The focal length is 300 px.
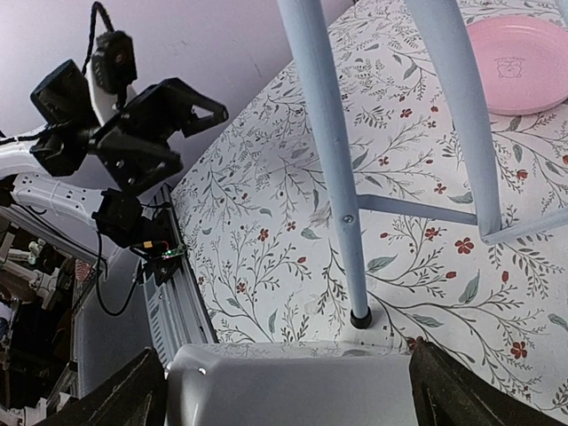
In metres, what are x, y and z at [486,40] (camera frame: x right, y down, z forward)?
(0.280, -0.238, 0.309)

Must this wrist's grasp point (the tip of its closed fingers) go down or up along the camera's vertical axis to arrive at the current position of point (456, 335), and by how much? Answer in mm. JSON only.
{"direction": "down", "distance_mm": 48}

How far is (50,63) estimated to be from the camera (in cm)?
46.3

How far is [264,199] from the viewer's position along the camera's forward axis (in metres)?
0.45

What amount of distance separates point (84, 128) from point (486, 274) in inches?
17.14

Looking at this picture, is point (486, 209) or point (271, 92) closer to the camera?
point (486, 209)

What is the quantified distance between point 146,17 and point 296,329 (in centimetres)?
66.9

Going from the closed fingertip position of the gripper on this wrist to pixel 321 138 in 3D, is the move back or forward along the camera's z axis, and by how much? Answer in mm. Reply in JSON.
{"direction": "forward", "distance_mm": 19}

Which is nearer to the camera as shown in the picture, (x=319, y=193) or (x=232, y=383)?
(x=232, y=383)

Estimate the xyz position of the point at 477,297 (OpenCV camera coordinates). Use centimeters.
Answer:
(15.8, 7.1, 20.8)

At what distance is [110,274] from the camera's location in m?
0.69

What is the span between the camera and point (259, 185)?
472 millimetres

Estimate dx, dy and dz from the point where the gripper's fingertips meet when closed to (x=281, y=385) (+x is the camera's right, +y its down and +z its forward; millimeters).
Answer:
(-3, 10, 4)

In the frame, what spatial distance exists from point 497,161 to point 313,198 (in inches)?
8.86

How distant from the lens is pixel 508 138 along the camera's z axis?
0.25 m

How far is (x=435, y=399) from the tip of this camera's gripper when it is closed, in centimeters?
5.1

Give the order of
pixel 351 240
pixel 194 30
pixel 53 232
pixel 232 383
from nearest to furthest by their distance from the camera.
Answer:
pixel 232 383 → pixel 351 240 → pixel 194 30 → pixel 53 232

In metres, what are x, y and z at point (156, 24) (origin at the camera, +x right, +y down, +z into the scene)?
(-0.284, -0.412, 0.538)

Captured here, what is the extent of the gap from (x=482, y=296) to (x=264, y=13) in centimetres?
72.8

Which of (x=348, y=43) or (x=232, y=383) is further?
(x=348, y=43)

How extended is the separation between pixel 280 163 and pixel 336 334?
0.916 feet

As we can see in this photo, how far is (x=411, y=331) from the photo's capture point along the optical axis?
231mm

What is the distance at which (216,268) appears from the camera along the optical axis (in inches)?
17.05

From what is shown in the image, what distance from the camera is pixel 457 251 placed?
23.9 centimetres

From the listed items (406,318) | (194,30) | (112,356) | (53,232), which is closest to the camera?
(406,318)

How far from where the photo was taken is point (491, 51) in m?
0.30

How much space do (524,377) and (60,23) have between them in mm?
885
